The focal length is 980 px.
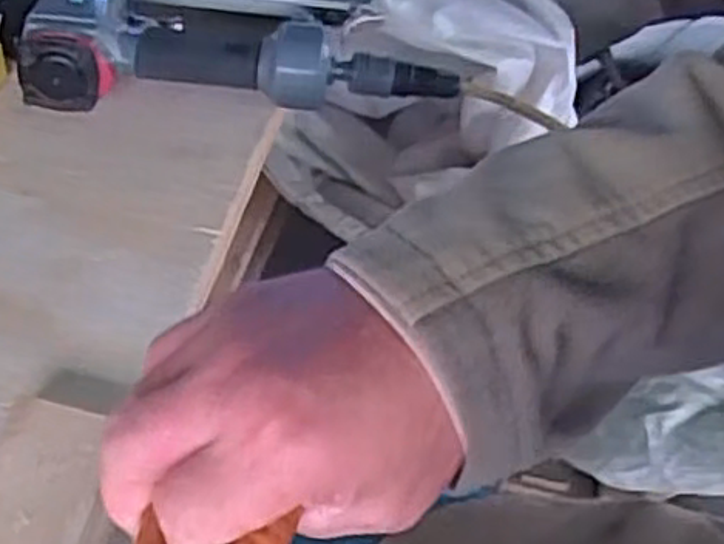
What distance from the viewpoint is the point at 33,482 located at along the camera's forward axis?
17.59 inches

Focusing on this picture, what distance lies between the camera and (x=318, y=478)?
0.30m

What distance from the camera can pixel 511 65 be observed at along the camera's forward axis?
3.246 ft

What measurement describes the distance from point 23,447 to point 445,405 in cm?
23.6

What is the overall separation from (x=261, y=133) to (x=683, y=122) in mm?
326

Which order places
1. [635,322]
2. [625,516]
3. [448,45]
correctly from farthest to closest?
[448,45], [625,516], [635,322]

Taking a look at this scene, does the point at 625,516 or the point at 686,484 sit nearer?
the point at 625,516

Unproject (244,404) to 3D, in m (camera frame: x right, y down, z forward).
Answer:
(-0.036, 0.039, 0.298)

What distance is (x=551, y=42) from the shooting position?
100.9 cm

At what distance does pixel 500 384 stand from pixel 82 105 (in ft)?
1.28

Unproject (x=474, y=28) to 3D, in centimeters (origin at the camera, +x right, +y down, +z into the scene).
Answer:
(11.3, -24.6, 98.7)

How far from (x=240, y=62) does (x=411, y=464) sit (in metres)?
0.37

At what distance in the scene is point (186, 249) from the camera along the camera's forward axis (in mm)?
560

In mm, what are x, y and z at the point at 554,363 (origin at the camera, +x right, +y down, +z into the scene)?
(61, 29, 327)

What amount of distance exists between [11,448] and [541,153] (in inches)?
10.96

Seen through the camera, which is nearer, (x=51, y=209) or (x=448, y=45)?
(x=51, y=209)

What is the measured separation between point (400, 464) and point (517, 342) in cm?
5.2

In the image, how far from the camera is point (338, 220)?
1149 millimetres

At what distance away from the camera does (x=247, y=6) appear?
68.4 cm

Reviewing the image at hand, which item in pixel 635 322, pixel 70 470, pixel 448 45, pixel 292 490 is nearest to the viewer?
pixel 292 490

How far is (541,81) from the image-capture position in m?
1.05

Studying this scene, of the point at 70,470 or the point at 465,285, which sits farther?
the point at 70,470

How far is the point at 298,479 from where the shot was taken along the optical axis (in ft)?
0.97
